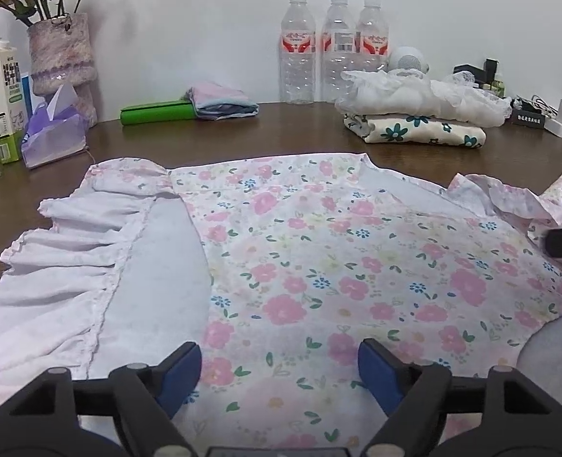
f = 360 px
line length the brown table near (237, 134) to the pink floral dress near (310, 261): 32.6 centimeters
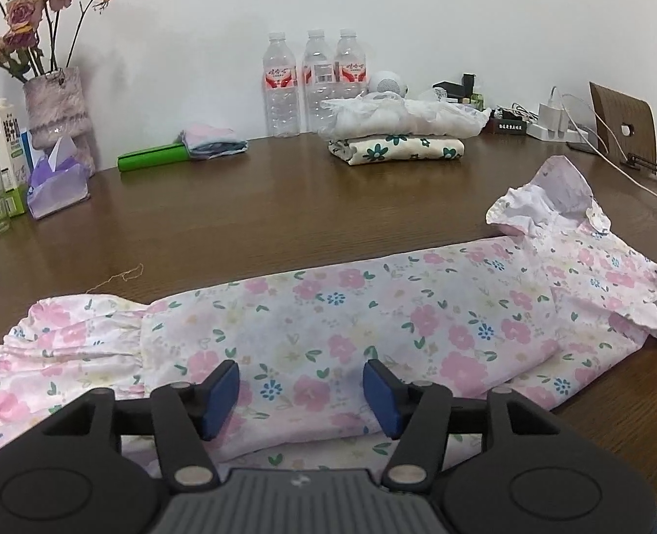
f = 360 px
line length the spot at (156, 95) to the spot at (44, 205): 35.3 centimeters
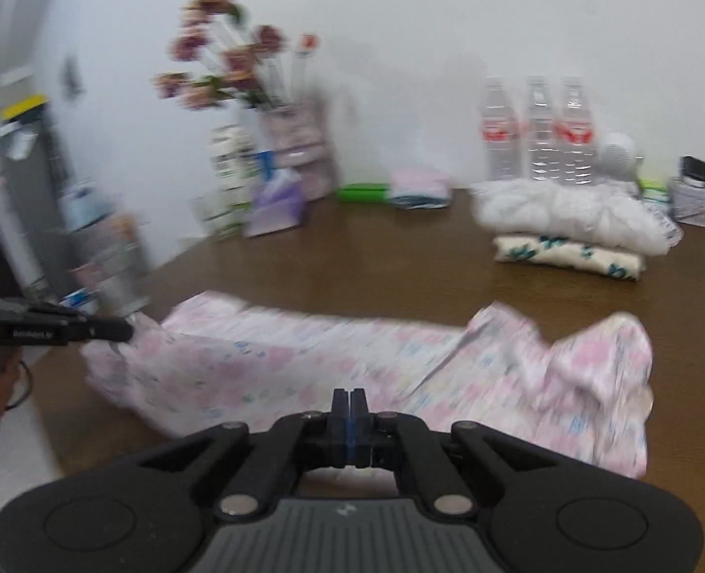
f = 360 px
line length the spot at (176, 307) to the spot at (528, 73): 71.7 centimeters
